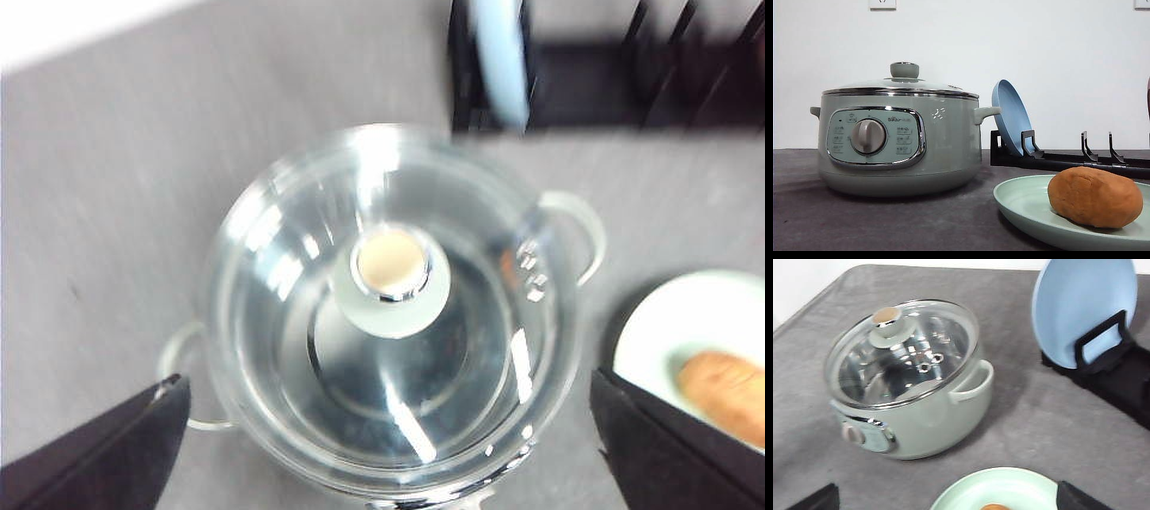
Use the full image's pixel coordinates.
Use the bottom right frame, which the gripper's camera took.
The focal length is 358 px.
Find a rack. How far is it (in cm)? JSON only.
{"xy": [1148, 394], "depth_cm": 48.4}
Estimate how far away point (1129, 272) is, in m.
0.562
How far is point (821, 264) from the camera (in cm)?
123.5
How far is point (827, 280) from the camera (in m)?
1.283
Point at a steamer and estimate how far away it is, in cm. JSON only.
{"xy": [941, 425], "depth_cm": 49.0}
